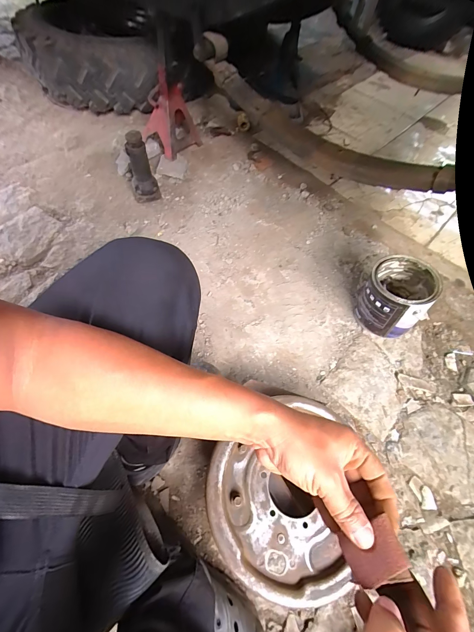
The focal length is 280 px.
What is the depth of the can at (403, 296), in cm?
69.8
